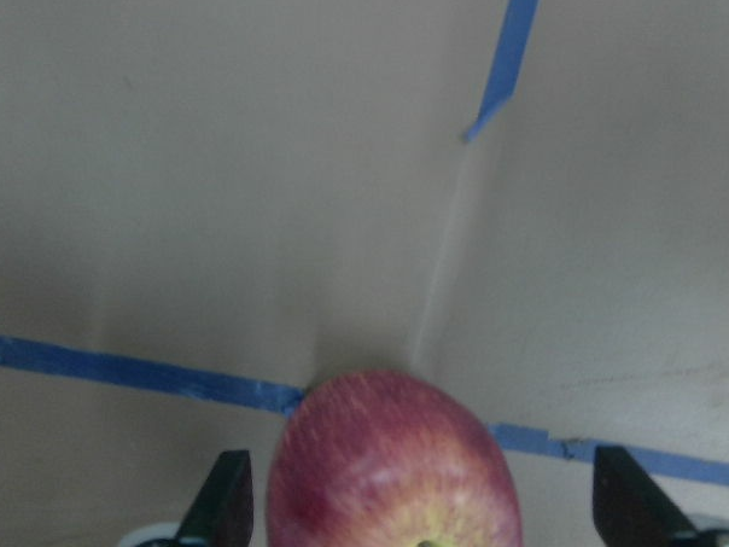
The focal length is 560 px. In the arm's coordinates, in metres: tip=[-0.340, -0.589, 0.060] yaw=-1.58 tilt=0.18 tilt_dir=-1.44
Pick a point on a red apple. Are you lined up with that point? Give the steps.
Red apple: at (384, 463)
Where the gripper would land: (379, 389)
Offset right in the image ≈ -0.005 m
Offset up in the image ≈ -0.012 m
Image right, in the arm's axes = (cos(yaw), sin(yaw)) = (cos(-1.58), sin(-1.58)) = (-0.009, -1.000)
Image up, in the arm's axes = (-sin(yaw), cos(yaw)) = (1.000, -0.009)
Move = offset right × image right + offset up × image up = -0.005 × (-0.009, -1.000) + (-0.012) × (1.000, -0.009) = (-0.012, 0.005) m
Goal = tip + move = (-0.340, -0.589) + (-0.012, 0.005) = (-0.352, -0.584) m
Length of the move = √((-0.012)² + 0.005²) = 0.013 m
Lined up (within 0.02 m)? 0.013 < 0.02, so yes
